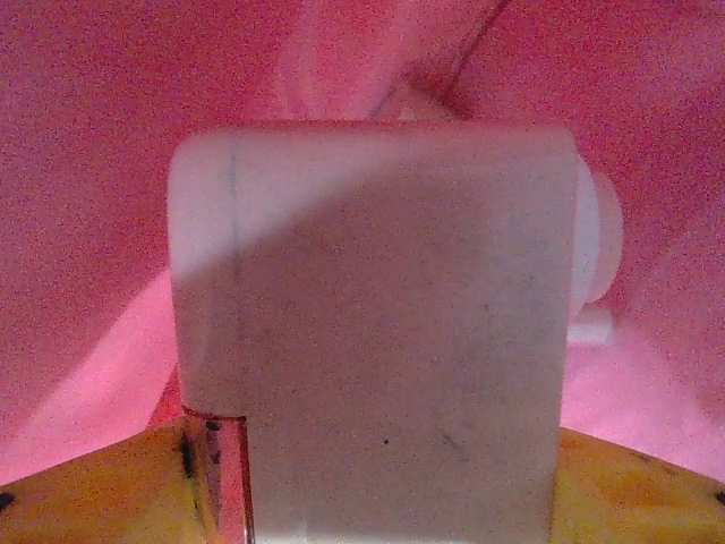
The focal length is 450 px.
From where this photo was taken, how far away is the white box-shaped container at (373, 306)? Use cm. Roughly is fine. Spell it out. Seven centimetres
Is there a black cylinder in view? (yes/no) No
